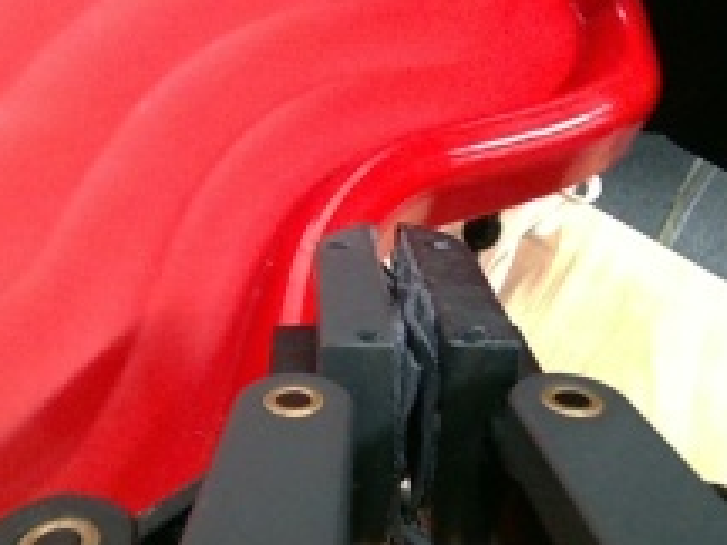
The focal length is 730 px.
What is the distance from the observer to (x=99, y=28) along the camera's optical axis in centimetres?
13.1

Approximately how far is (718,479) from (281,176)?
453mm

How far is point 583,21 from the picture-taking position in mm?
206

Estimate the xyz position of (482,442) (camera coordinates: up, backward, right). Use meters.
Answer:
(-0.019, -0.084, 0.013)

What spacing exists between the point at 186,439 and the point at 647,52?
0.151 meters

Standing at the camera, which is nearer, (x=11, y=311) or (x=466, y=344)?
(x=466, y=344)

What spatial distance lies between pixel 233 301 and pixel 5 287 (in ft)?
0.126

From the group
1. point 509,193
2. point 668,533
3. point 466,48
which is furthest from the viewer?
point 466,48

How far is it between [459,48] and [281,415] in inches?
5.26

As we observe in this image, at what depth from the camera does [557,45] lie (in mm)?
200

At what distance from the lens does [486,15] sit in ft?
0.624

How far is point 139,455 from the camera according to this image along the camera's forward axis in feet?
0.374

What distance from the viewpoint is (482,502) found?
86 millimetres

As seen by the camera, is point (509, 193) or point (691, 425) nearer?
point (509, 193)

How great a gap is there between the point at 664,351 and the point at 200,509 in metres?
0.542

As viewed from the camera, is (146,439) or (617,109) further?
(617,109)

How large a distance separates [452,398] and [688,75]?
1.445 m

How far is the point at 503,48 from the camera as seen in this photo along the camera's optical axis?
18.9cm

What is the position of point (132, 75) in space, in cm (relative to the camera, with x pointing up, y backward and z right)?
(3.7, -13.3, -4.3)

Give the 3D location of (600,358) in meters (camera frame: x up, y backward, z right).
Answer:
(-0.061, -0.533, 0.168)

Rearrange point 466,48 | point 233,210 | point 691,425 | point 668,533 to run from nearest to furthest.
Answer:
point 668,533
point 233,210
point 466,48
point 691,425

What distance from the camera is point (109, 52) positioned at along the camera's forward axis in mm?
131

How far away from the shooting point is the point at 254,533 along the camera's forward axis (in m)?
0.057
